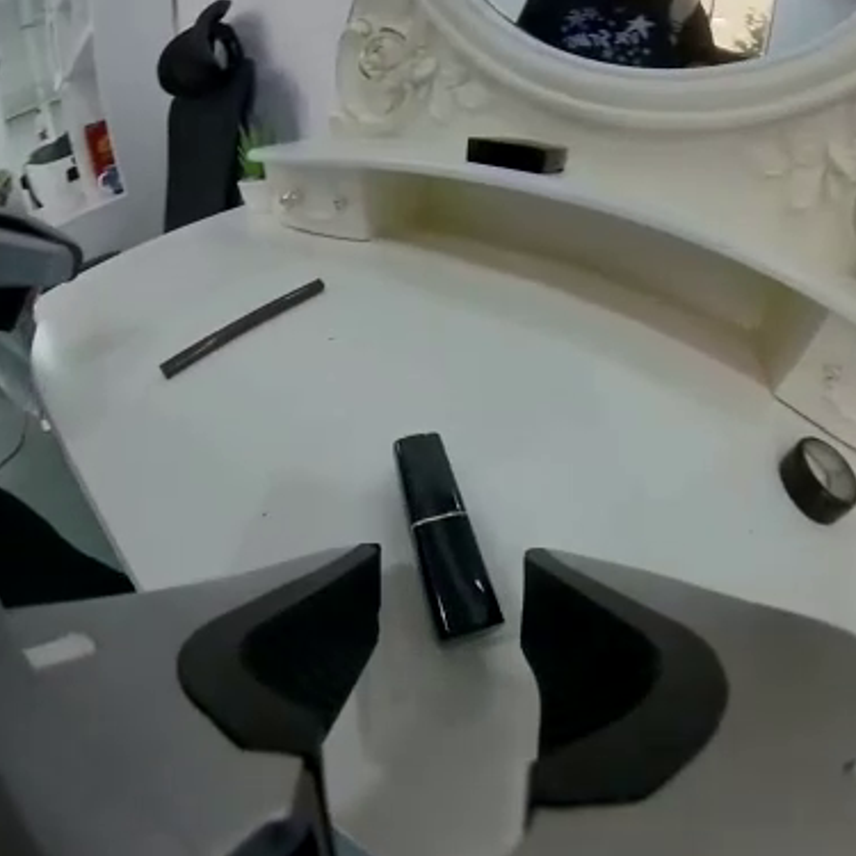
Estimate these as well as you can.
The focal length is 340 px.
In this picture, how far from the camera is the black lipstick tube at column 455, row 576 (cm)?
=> 10.0
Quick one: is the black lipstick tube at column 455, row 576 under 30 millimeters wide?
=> yes
